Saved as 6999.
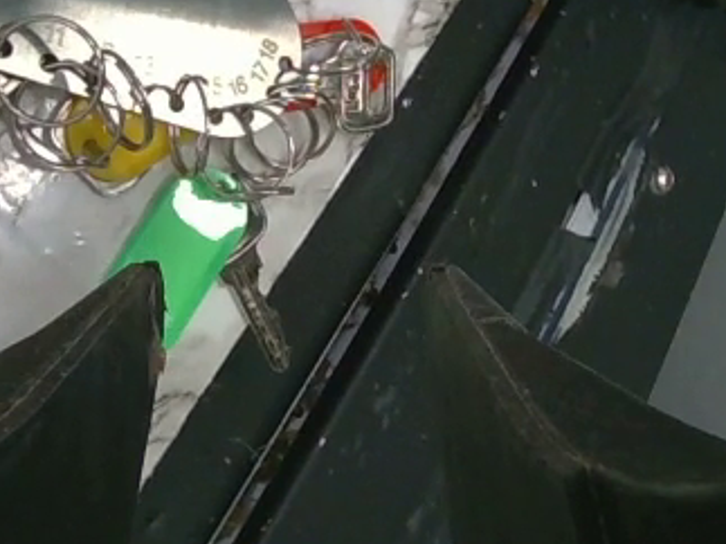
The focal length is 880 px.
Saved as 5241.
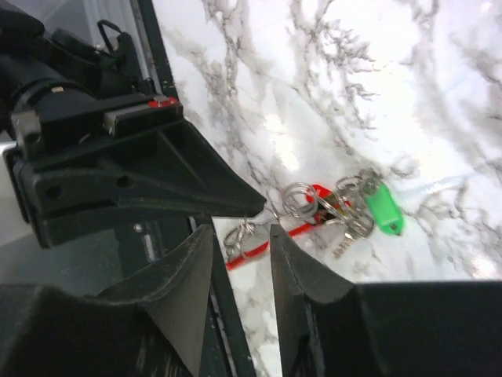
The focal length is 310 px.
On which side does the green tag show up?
right
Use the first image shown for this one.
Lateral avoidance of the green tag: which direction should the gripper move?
right
